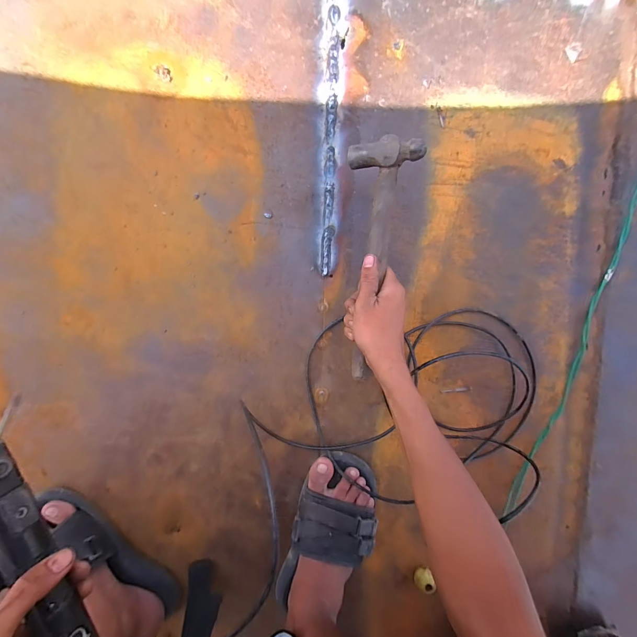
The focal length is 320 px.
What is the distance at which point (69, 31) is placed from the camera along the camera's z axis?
1.384 ft

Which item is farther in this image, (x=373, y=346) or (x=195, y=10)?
(x=195, y=10)

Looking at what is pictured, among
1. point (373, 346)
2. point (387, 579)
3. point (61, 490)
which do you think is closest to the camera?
point (373, 346)

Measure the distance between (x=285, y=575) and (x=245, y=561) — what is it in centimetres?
6.8

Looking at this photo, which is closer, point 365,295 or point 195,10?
point 365,295

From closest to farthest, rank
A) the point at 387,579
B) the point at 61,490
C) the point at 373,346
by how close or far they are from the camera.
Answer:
1. the point at 373,346
2. the point at 61,490
3. the point at 387,579

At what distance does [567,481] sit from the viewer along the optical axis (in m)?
0.504

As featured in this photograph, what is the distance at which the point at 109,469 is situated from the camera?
479 millimetres

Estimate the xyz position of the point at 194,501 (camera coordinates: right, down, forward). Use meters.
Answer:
(-0.193, 0.286, 0.495)

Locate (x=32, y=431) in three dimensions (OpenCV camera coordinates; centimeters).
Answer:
(-41.6, 16.5, 46.3)

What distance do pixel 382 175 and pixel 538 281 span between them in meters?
0.295

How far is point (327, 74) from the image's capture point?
435 millimetres

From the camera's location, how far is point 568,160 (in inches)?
17.90

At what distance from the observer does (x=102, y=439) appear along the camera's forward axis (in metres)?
0.472

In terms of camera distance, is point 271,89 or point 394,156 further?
point 271,89

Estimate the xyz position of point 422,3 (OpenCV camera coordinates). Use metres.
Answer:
(0.141, -0.428, 0.432)

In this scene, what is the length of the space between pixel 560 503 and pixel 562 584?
0.488 ft

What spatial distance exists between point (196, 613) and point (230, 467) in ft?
0.693

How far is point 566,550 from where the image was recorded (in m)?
0.521

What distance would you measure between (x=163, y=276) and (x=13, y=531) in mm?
315

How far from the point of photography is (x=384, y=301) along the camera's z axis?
0.367 m

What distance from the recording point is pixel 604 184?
46.0 cm

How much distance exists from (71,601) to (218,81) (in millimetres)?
579
